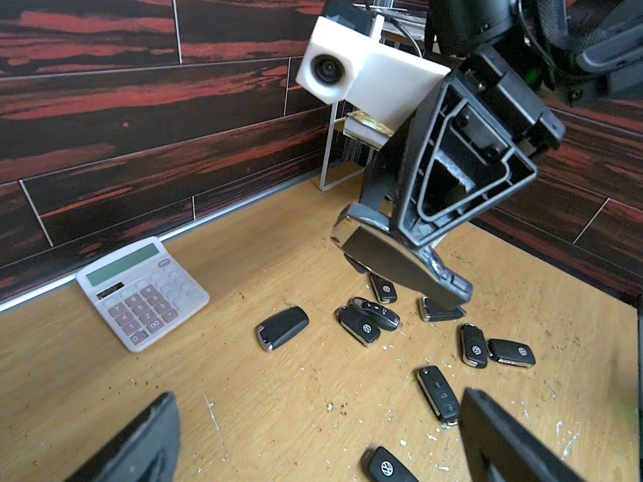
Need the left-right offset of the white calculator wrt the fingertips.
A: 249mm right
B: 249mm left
B
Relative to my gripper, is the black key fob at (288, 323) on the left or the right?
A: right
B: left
B
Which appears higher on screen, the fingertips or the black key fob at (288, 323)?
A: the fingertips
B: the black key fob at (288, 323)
B
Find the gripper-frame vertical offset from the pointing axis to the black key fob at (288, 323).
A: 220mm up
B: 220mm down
B
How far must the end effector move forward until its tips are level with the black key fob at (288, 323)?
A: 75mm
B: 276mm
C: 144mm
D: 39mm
B
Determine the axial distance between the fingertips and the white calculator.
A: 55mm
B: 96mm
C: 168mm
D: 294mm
D
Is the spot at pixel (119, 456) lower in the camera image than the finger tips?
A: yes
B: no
A
